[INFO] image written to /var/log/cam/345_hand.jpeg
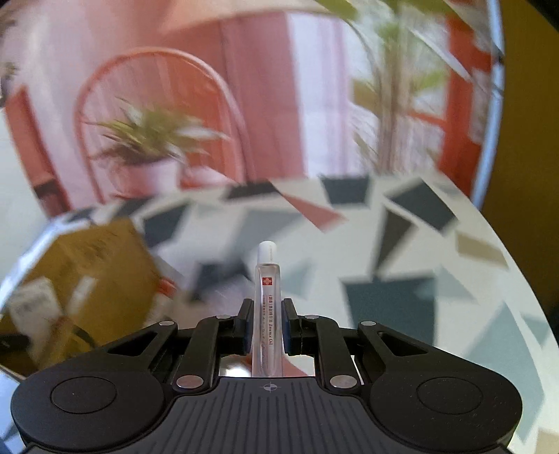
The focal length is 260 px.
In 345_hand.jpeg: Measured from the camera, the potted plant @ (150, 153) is 50.2 cm away.
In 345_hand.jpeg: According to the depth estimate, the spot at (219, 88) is 40.4 cm from the camera.
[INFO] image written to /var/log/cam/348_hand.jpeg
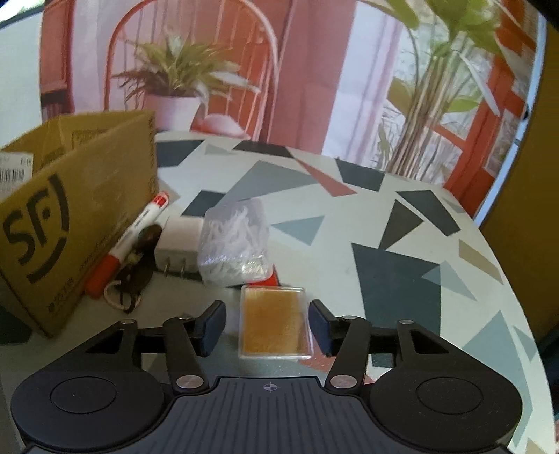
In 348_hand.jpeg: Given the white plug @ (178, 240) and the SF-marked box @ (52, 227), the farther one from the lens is the white plug.
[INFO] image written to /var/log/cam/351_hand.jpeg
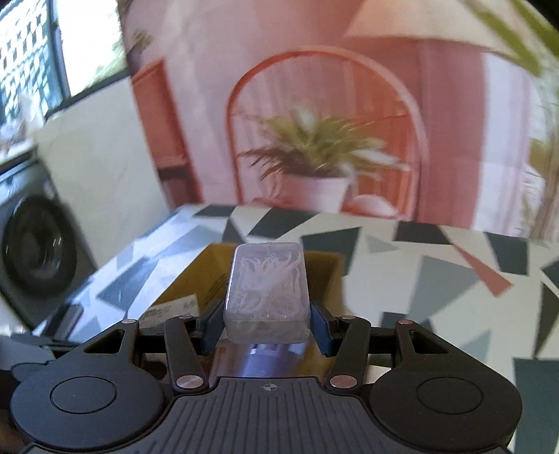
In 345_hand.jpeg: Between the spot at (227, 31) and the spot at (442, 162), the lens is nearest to the spot at (227, 31).
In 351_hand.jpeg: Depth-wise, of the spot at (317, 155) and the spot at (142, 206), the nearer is the spot at (317, 155).
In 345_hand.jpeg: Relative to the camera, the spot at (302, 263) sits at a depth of 32.6 cm.
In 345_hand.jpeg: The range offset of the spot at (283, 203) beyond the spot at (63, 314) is 18.0 cm.
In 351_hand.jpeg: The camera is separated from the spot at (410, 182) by 41.4 cm.
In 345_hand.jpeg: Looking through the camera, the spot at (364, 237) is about 34.6 cm away.
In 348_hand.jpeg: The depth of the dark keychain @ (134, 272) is 19.0 cm.
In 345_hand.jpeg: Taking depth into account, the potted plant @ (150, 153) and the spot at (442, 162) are 62.6 cm apart.
